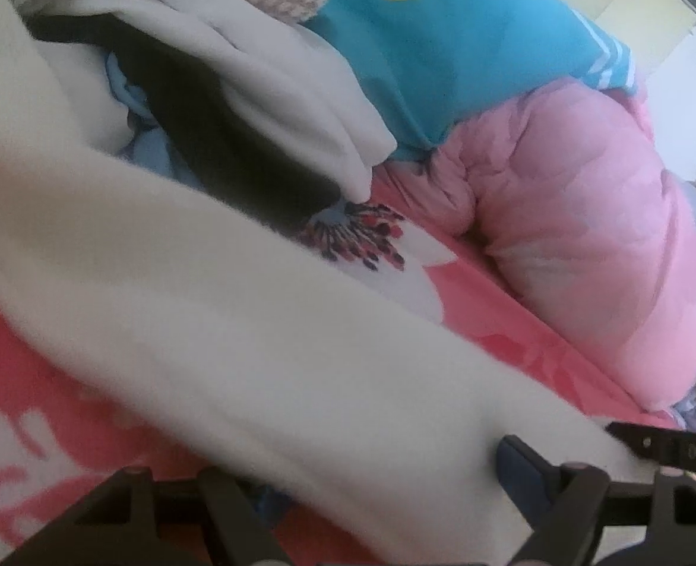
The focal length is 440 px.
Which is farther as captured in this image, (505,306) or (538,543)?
(505,306)

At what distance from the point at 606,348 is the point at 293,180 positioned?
0.334m

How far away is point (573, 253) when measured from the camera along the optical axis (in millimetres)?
363

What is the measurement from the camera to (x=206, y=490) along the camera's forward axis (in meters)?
0.085

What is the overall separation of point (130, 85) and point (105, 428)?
0.156 meters

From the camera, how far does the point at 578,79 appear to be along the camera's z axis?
0.340 metres

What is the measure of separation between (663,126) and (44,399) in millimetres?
2550

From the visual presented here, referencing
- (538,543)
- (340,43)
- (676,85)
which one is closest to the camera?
(538,543)

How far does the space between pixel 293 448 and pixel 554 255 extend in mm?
340

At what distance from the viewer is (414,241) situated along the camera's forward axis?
35.5cm

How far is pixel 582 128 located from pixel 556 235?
0.104 metres

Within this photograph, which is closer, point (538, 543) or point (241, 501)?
point (538, 543)

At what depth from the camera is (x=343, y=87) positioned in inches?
10.82

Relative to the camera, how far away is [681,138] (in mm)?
1754

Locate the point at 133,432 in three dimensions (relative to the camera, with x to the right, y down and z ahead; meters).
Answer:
(-0.069, 0.044, 0.123)

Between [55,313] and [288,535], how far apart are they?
0.098 metres

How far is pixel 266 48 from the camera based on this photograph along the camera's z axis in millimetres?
215

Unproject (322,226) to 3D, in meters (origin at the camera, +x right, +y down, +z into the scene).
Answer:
(-0.018, -0.039, 0.308)

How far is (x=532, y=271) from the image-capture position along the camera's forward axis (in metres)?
0.389

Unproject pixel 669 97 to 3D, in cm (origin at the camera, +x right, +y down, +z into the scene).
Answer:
(160.2, -104.2, 171.3)

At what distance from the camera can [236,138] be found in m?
0.206

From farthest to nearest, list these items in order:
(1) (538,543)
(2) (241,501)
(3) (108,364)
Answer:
(3) (108,364) → (2) (241,501) → (1) (538,543)

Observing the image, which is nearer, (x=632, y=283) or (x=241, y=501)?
(x=241, y=501)
